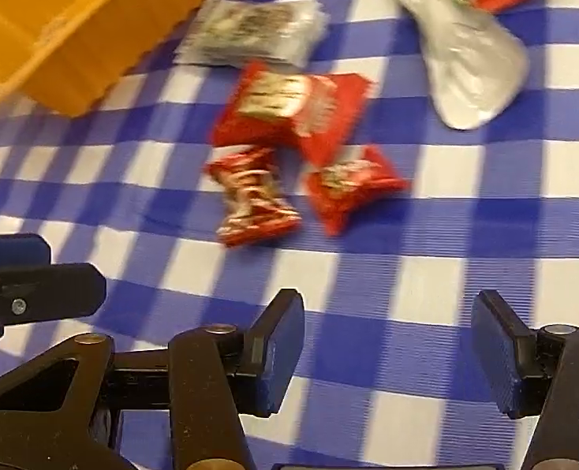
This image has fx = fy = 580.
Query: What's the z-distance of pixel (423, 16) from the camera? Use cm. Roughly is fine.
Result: Around 27 centimeters.
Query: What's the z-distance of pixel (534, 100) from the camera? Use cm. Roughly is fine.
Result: Around 24 centimeters.
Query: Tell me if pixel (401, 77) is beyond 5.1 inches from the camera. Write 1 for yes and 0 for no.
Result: 1
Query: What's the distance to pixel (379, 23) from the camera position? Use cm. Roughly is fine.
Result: Around 30 centimeters.
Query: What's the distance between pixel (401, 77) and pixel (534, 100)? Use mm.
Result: Around 68 millimeters.
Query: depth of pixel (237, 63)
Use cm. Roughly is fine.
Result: Around 32 centimeters.
